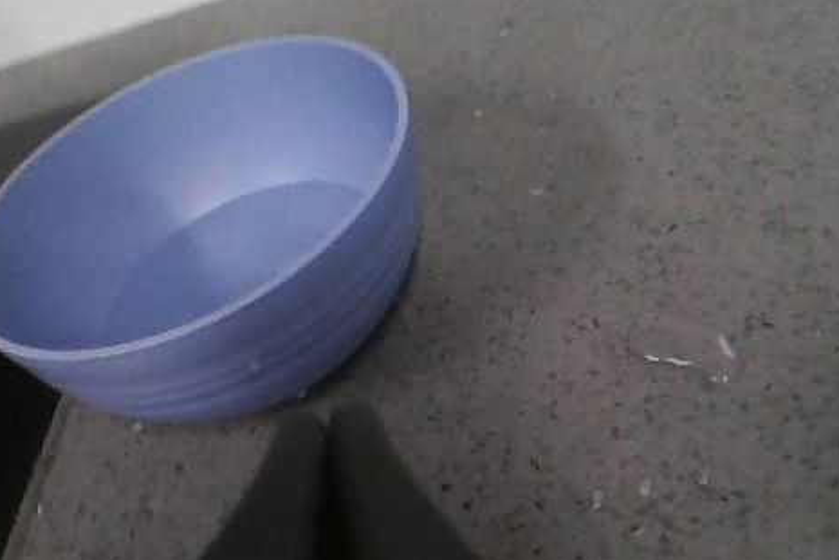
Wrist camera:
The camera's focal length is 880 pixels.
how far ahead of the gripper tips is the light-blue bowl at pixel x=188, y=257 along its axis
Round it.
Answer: 21 cm
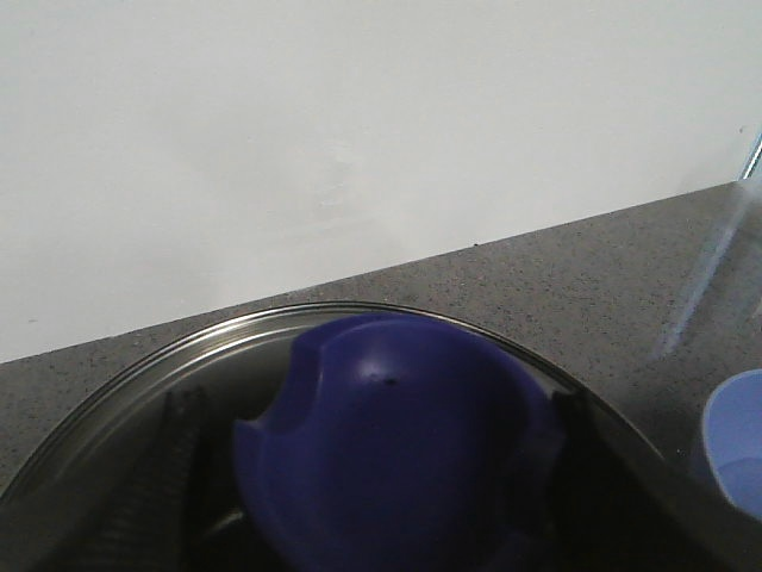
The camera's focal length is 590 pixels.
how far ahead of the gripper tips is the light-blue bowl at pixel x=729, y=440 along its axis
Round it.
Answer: 17 cm
